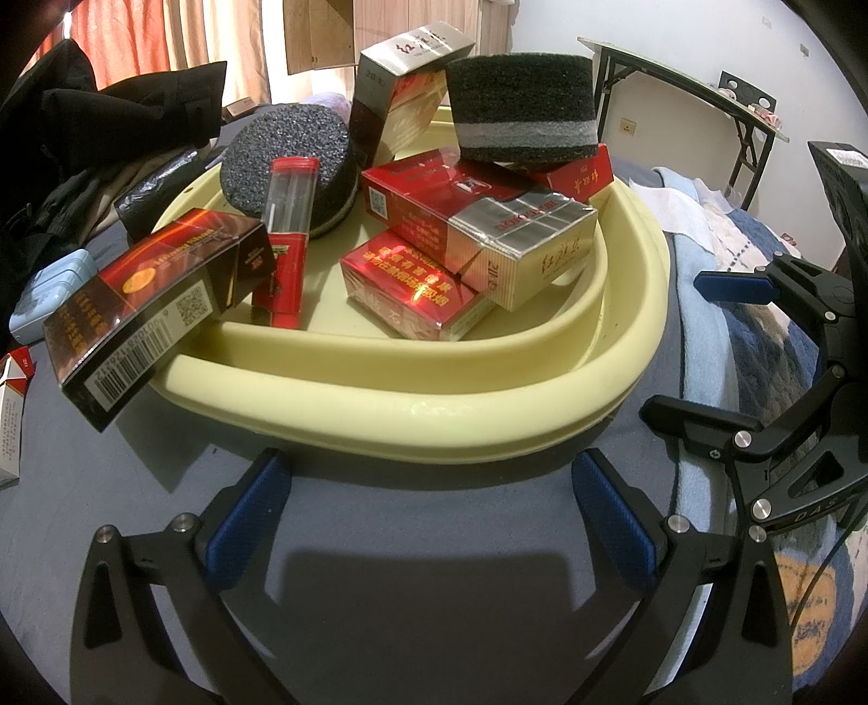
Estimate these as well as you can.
To pick up the red cigarette box at column 390, row 277, how wide is it across?
1) 31 mm
2) 17 mm

1

